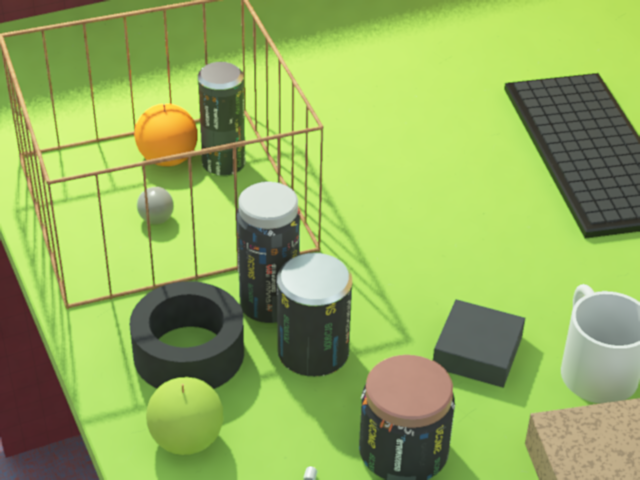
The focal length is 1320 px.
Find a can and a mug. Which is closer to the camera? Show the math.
Can: at (221, 116), depth ≈ 151.7 cm
Mug: at (598, 361), depth ≈ 128.4 cm
Compare the depths: 128.4 < 151.7
Answer: mug
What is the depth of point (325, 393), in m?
1.323
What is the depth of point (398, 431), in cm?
118.8
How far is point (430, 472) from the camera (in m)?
1.231
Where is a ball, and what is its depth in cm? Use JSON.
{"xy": [157, 205], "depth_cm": 148.4}
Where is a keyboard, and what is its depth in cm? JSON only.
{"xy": [584, 149], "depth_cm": 160.8}
